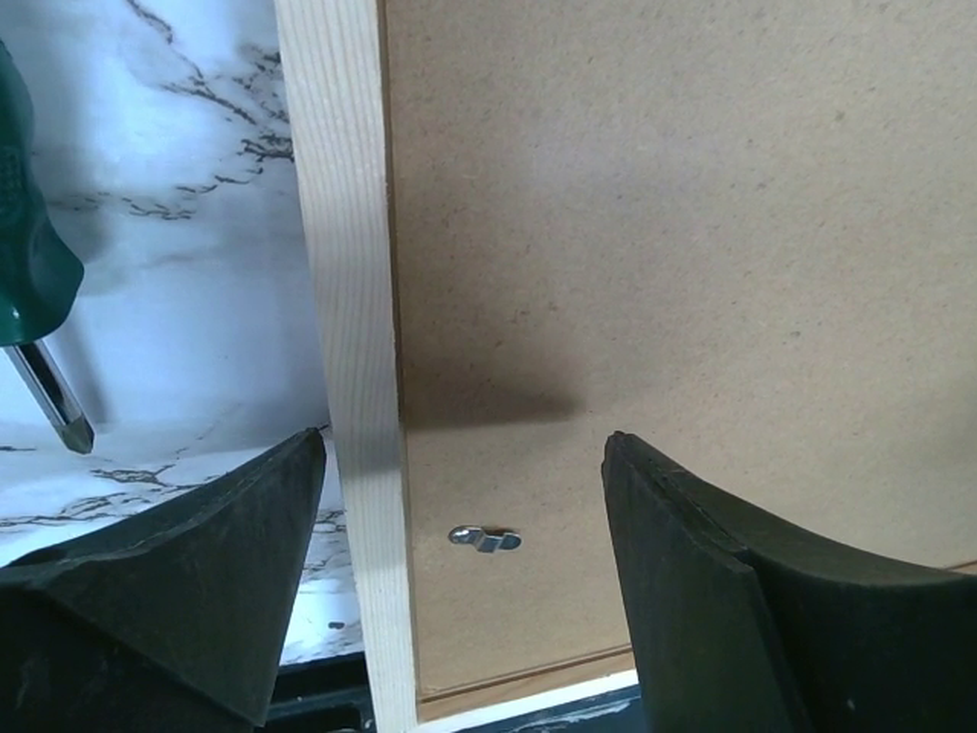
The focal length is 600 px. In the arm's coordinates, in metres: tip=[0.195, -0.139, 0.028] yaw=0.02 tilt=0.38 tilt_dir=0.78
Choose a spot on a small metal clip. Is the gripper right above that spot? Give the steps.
Small metal clip: pixel (486, 541)
Spot straight below the gripper: (457, 424)
Offset right in the image: about 0.007 m
Offset up in the image: about -0.049 m
Image right, in the arm's axes = (cos(yaw), sin(yaw)) = (cos(0.02), sin(0.02)) = (1.000, 0.020)
Image up, in the arm's axes = (-sin(yaw), cos(yaw)) = (-0.020, 1.000)
Move = offset right * image right + offset up * image up = 0.007 * (1.000, 0.020) + (-0.049) * (-0.020, 1.000) = (0.008, -0.049) m
Goal = tip + move = (0.195, -0.139) + (0.008, -0.049) = (0.203, -0.188) m
Length of the move = sqrt(0.008^2 + (-0.049)^2) = 0.050 m
Lined up (within 0.02 m)? 0.050 >= 0.02, so no
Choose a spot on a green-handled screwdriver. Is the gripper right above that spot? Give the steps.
Green-handled screwdriver: pixel (41, 274)
Spot straight below the gripper: (457, 424)
Offset right in the image: about -0.072 m
Offset up in the image: about 0.058 m
Image right, in the arm's axes = (cos(yaw), sin(yaw)) = (cos(0.02), sin(0.02)) = (1.000, 0.020)
Image up, in the arm's axes = (-sin(yaw), cos(yaw)) = (-0.020, 1.000)
Move = offset right * image right + offset up * image up = -0.072 * (1.000, 0.020) + 0.058 * (-0.020, 1.000) = (-0.073, 0.057) m
Goal = tip + move = (0.195, -0.139) + (-0.073, 0.057) = (0.122, -0.082) m
Length of the move = sqrt((-0.073)^2 + 0.057^2) = 0.093 m
Lined up (within 0.02 m)? 0.093 >= 0.02, so no
